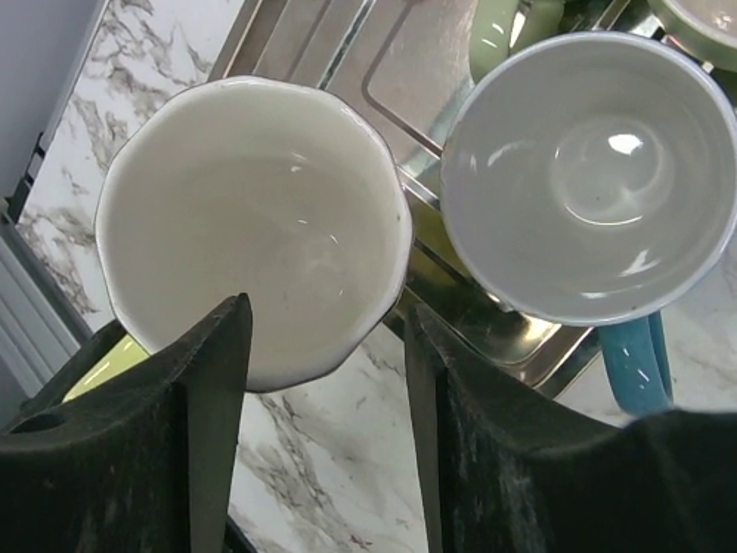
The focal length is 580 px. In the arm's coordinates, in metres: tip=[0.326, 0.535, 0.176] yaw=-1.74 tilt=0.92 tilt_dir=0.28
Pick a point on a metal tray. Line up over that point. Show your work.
Metal tray: at (356, 12)
Where the gripper would land: (499, 258)
Error right in the picture ≈ -0.073 m
Error up in the picture ≈ 0.129 m
Picture right, in the arm's axes = (cos(yaw), sin(yaw)) = (cos(-1.74), sin(-1.74)) = (-0.168, -0.986)
Picture up, in the arm's axes = (-sin(yaw), cos(yaw)) = (0.986, -0.168)
Move = error right * picture right + error up * picture up = -0.073 * (-0.168, -0.986) + 0.129 * (0.986, -0.168) = (0.139, 0.050) m
New position = tip + move = (0.326, 0.535) + (0.139, 0.050) = (0.465, 0.585) m
Length of the move = sqrt(0.139^2 + 0.050^2) = 0.148 m
Lined up already (within 0.02 m)? 0.148 >= 0.02, so no
